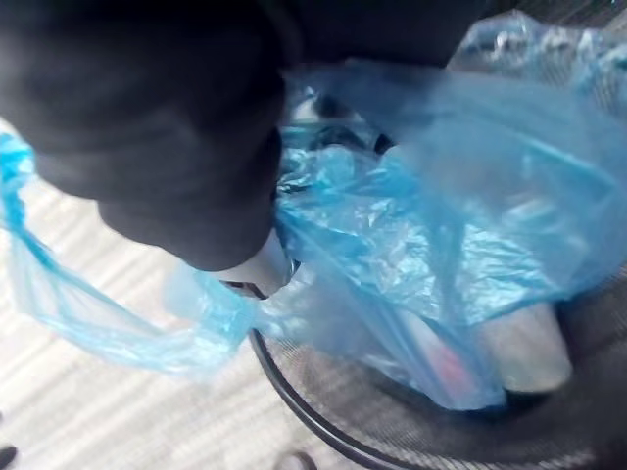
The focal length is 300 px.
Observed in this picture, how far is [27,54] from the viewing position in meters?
0.088

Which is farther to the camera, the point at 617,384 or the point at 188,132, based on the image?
the point at 617,384

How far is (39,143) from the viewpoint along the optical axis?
12.1 centimetres

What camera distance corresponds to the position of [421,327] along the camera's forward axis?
0.495 feet

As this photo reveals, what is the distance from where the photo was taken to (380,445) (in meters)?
0.183

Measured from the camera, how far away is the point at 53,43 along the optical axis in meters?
0.086

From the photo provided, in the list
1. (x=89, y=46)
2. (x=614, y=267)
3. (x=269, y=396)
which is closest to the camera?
(x=89, y=46)

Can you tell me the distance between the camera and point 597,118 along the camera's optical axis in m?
0.138

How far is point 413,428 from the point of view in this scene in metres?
0.185

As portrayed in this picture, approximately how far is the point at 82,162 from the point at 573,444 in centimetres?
34.0

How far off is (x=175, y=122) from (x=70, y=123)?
3.9cm

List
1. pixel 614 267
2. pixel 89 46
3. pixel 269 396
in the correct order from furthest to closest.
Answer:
pixel 269 396, pixel 614 267, pixel 89 46

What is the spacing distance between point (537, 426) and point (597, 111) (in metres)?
0.169

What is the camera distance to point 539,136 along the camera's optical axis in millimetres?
139

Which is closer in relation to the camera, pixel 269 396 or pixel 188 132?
pixel 188 132

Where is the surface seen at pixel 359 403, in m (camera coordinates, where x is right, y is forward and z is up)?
(0.037, 0.208, -0.112)

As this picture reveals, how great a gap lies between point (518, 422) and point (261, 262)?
0.173 meters

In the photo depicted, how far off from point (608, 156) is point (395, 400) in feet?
0.589

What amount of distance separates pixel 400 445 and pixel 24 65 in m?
0.246

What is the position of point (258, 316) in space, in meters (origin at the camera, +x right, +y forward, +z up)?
(-0.031, 0.193, -0.047)

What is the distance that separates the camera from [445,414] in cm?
18.4

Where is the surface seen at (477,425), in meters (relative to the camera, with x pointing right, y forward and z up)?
(0.101, 0.174, -0.107)
